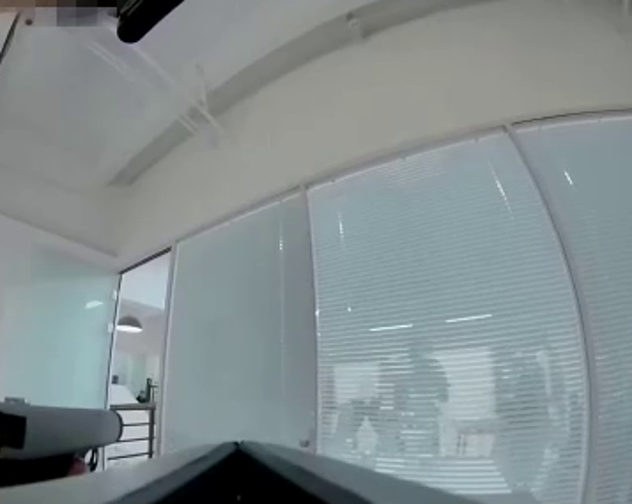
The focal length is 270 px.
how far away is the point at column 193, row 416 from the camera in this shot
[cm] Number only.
129.3
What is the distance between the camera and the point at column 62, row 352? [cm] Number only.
151.3
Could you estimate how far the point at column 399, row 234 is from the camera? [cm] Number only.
130.8
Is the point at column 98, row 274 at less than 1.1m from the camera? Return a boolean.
False
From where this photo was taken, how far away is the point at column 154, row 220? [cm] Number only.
220.0
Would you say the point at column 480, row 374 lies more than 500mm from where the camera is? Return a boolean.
True
